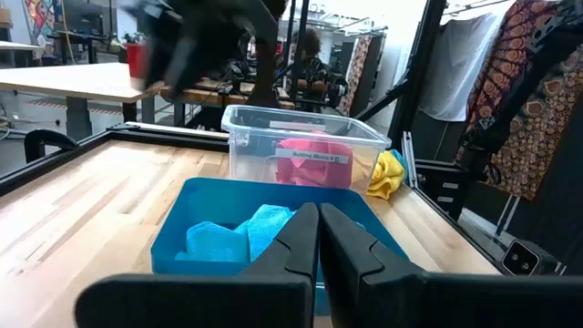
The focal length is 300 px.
Operator: Is the cyan-blue towel at (217, 244) to the gripper's left or to its right? Tell me briefly.
Robot: Looks like left.
Operator: How far apart are the jaw tips and the pink towel at (301, 171)? In centimetres, please. Tell me briefly.
Robot: It measures 34.3 cm.
Operator: How far forward of the tool tip is the cyan-blue towel at (217, 244), along the tool axis? In centimetres, please. Tell me briefly.
Robot: 17.8 cm in the pointing direction.
Operator: Teleop check: in the wrist view, should I jog up or down to line up with the cyan-blue towel at (217, 244), and how far? In centimetres, please. Tell me briefly.
Robot: The cyan-blue towel at (217, 244) is 13.6 cm down.
